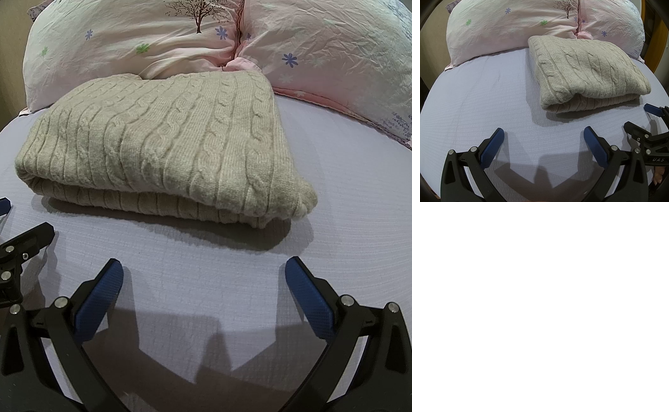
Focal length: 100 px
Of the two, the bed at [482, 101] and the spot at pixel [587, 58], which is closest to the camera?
The spot at pixel [587, 58] is nearer.
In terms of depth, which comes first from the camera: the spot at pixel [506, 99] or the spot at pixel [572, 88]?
Going with the spot at pixel [572, 88].
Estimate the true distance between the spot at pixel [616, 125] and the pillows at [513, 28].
Looks like 30.2 cm.
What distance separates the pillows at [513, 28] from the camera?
It's roughly 18.9 cm from the lens.
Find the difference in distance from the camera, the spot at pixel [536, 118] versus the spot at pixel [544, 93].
2.8 cm, approximately.
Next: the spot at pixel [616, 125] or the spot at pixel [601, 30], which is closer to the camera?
The spot at pixel [616, 125] is closest.
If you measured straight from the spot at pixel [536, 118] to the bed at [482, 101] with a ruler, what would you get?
It's about 8.8 cm.
